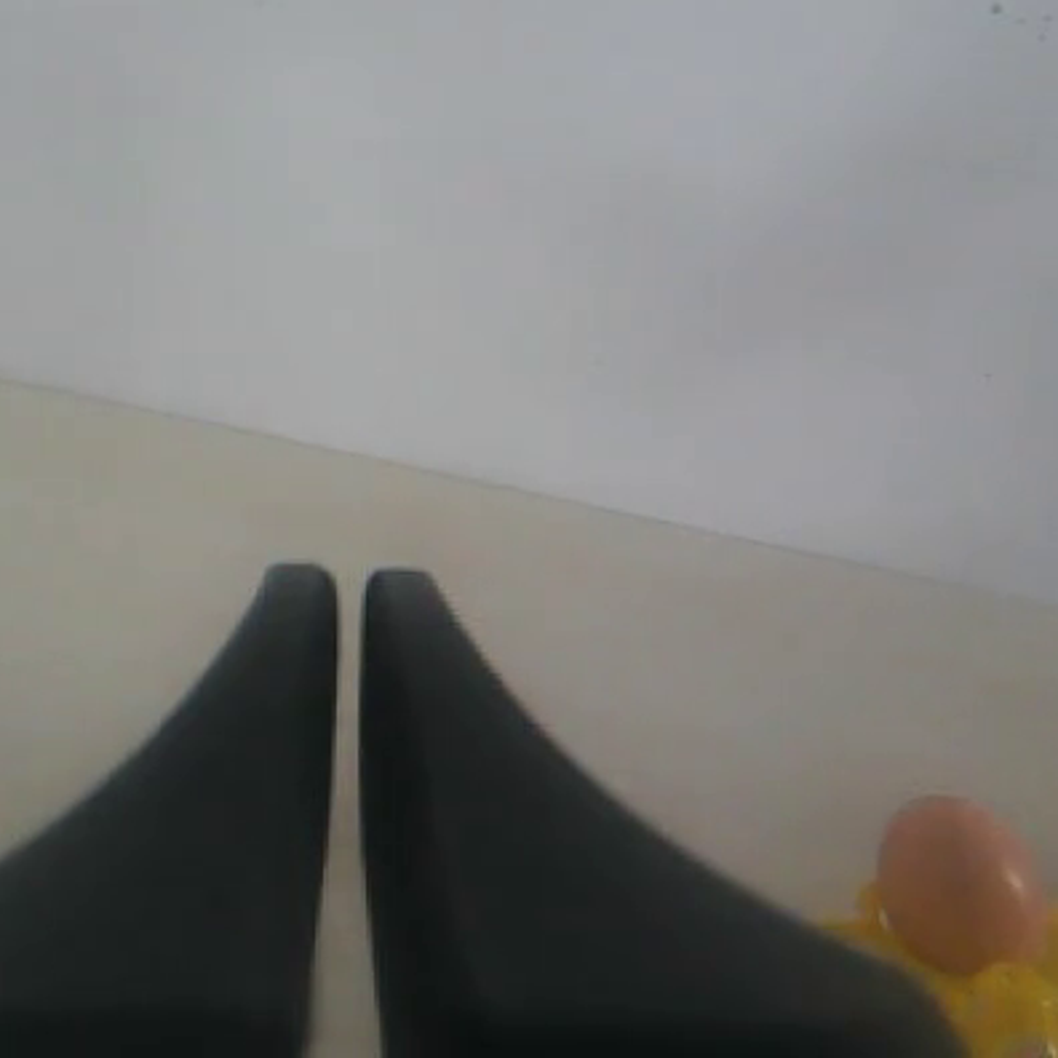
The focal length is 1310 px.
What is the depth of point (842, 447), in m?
0.664
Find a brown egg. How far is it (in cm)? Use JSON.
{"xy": [957, 883], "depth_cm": 37.1}
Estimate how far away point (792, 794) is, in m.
0.484
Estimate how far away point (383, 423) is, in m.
0.715
